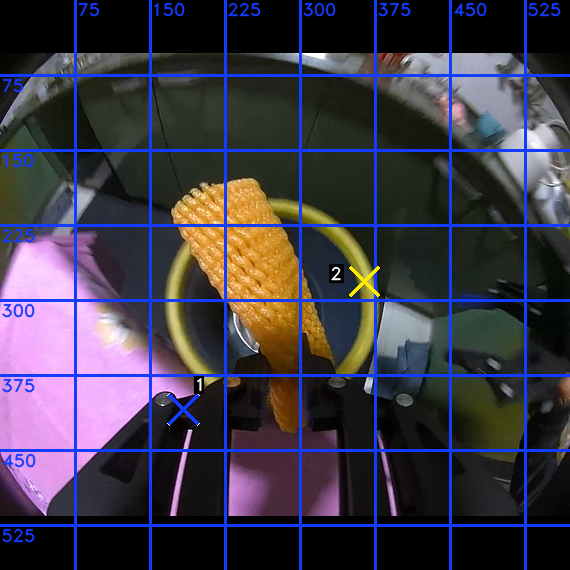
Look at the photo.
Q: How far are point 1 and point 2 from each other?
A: 9.3 in.
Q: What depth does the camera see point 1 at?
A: 2.6 in.
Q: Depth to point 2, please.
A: 10.0 in.
